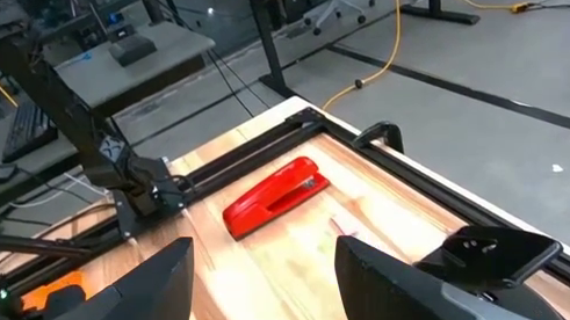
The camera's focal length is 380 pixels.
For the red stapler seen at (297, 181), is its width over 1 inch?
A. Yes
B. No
A
